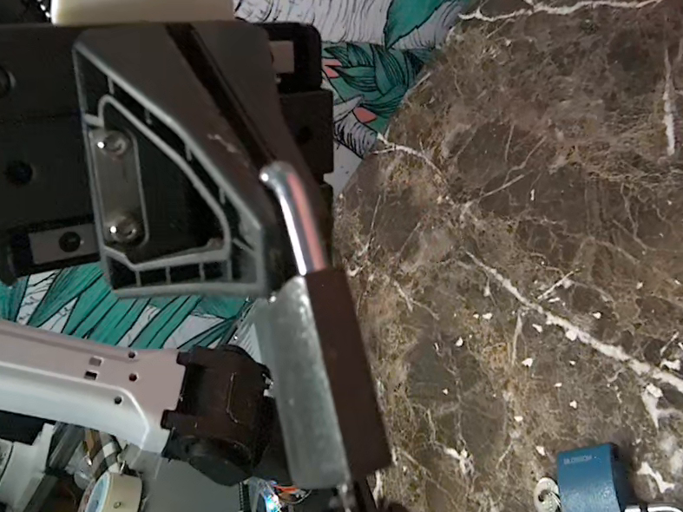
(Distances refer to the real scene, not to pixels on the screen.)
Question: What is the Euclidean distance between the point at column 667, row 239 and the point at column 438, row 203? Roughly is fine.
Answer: 23 cm

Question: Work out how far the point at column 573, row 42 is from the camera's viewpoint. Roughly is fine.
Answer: 48 cm

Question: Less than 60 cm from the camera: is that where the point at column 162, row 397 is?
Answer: yes

